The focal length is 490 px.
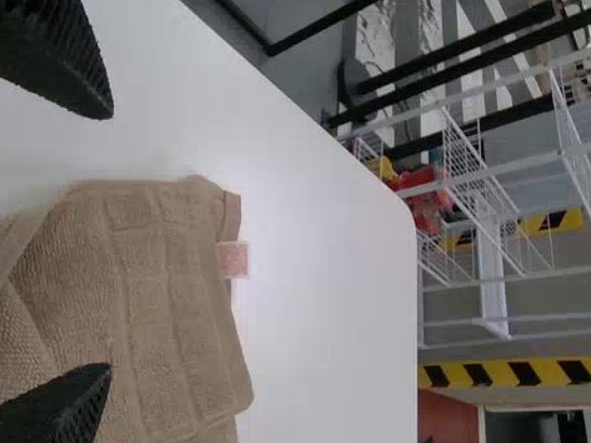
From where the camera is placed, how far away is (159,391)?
0.292 meters

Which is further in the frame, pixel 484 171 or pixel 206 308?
pixel 484 171

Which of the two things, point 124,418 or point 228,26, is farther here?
point 228,26

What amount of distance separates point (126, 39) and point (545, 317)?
65.17 inches

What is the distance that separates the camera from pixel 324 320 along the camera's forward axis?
1.424 feet

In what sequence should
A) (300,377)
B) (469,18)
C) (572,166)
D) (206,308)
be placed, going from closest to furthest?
(206,308), (300,377), (572,166), (469,18)

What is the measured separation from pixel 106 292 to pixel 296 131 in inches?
9.74

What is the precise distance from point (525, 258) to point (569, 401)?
2.547ft

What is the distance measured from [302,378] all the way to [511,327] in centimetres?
184.6

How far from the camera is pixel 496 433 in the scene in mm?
2893

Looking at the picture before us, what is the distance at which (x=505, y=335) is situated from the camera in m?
1.875

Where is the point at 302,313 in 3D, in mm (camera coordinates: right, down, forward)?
(6, 78, 413)

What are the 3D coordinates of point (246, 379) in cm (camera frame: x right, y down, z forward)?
(-3.4, 11.2, 34.3)

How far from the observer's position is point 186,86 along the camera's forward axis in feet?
1.203

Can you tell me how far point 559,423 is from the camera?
365.3 centimetres

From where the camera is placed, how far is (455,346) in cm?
210.6

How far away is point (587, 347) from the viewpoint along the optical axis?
1794mm
